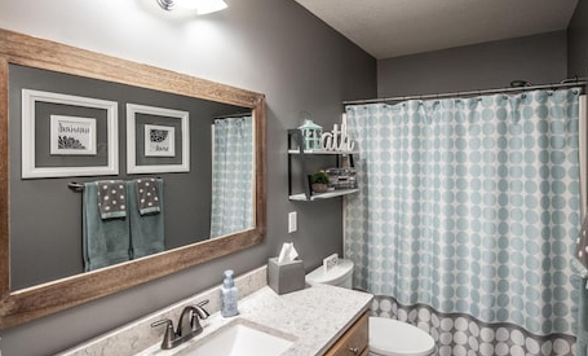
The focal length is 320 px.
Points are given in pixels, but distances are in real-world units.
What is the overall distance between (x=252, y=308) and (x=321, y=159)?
3.72 feet

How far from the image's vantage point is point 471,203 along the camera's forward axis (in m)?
2.02

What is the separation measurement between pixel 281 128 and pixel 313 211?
24.2 inches

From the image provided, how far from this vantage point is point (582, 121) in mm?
1635

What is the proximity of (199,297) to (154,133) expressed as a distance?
0.69 meters

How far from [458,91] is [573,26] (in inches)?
33.8

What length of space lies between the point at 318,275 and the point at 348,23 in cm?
175

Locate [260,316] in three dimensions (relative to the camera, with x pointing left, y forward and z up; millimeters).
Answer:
(132, 1405, -592)

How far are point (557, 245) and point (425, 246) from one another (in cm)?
78

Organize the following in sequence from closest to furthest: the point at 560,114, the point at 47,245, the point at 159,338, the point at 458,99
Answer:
the point at 47,245, the point at 159,338, the point at 560,114, the point at 458,99

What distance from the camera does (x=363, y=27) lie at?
7.69ft

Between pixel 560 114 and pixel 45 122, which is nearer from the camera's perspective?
pixel 45 122

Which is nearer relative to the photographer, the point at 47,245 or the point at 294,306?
the point at 47,245

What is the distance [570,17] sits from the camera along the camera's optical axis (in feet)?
6.52

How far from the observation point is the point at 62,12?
43.0 inches

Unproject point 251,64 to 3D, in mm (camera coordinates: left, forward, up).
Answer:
(203, 1722, 582)

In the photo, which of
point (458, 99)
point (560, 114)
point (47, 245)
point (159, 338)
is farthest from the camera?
point (458, 99)

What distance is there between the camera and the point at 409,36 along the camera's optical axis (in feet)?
8.09

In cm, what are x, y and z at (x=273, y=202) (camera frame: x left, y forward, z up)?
(10, 186, -14)

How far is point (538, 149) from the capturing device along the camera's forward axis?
1.78 meters

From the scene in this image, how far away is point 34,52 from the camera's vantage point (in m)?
1.02

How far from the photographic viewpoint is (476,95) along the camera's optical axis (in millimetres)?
2100

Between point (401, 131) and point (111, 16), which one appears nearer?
point (111, 16)
